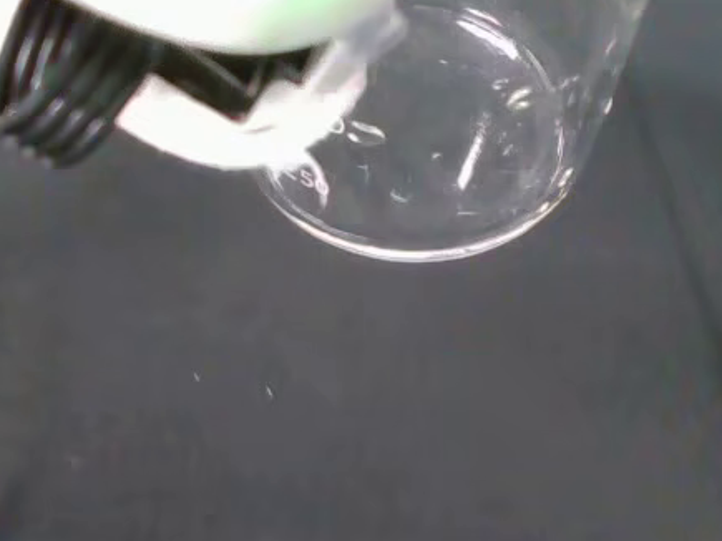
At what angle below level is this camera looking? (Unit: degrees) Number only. 47
